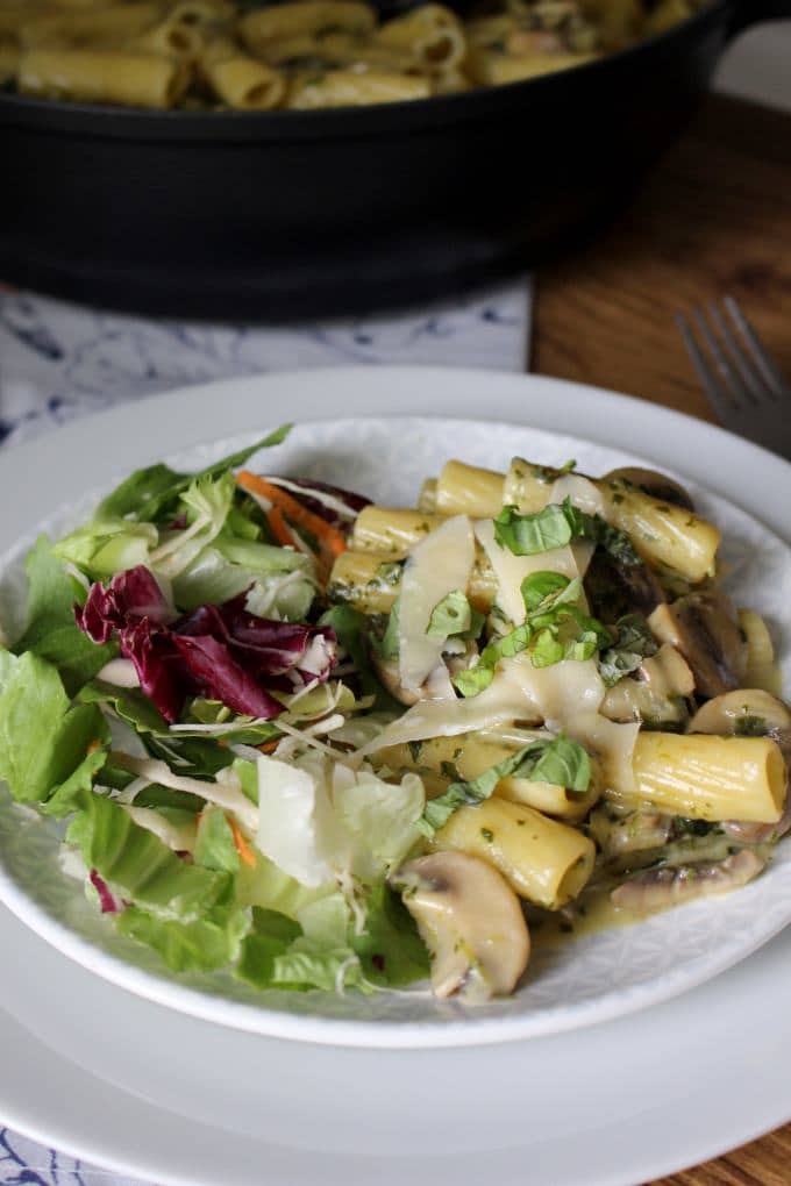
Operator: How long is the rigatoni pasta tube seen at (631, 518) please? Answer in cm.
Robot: 5.1 centimeters
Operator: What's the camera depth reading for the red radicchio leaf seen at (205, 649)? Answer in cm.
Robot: 48.5 centimeters
